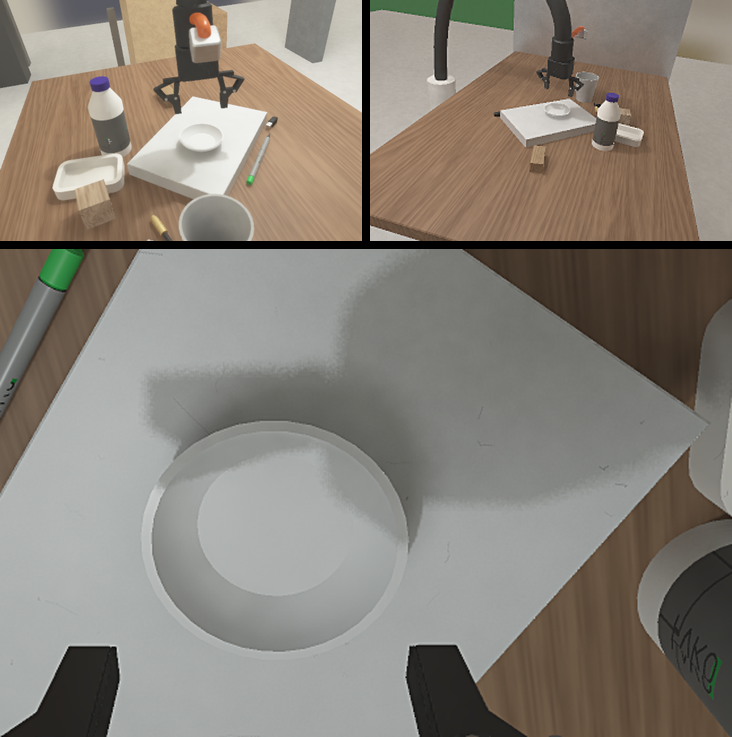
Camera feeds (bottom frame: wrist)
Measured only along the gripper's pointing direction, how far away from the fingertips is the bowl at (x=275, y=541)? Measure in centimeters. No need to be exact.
6 cm

